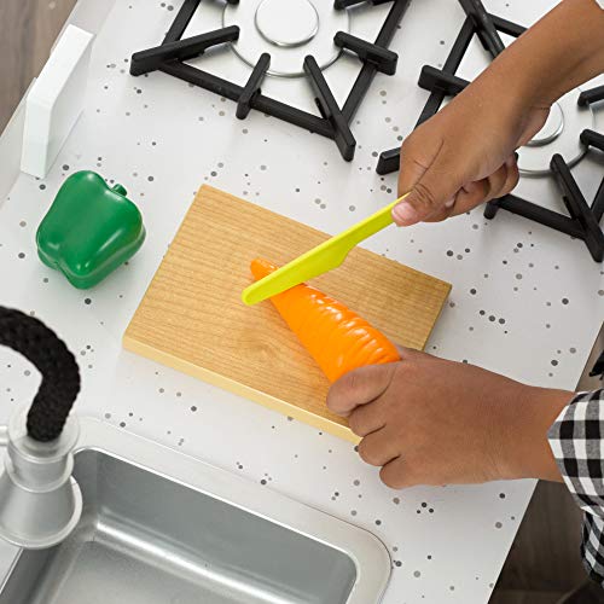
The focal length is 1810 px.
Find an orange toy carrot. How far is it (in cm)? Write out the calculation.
Location: (329, 329)
Opposite edges: (251, 271), (377, 364)
Size in pixels = sqrt((377 - 251)**2 + (364 - 271)**2) = 157 px
Physical size ~ 8.8 cm
Depth = focal length * physical size / size in pixels = 1810 * 8.8 / 157 = 101.5 cm
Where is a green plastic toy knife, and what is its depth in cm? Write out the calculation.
Location: (319, 257)
Opposite edges: (244, 302), (406, 196)
Size in pixels = sqrt((406 - 244)**2 + (302 - 196)**2) = 194 px
Physical size ~ 11.0 cm
Depth = focal length * physical size / size in pixels = 1810 * 11.0 / 194 = 102.6 cm
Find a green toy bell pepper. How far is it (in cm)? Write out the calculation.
Location: (89, 230)
Opposite edges: (67, 277), (116, 185)
Size in pixels = sqrt((116 - 67)**2 + (277 - 185)**2) = 104 px
Physical size ~ 5.9 cm
Depth = focal length * physical size / size in pixels = 1810 * 5.9 / 104 = 102.7 cm
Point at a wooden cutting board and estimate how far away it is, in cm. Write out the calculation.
Location: (259, 334)
Opposite edges: (145, 295), (433, 321)
Size in pixels = sqrt((433 - 145)**2 + (321 - 295)**2) = 289 px
Physical size ~ 16.7 cm
Depth = focal length * physical size / size in pixels = 1810 * 16.7 / 289 = 104.6 cm
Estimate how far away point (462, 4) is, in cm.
118.5
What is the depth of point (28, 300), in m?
1.047
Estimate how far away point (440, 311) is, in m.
1.075
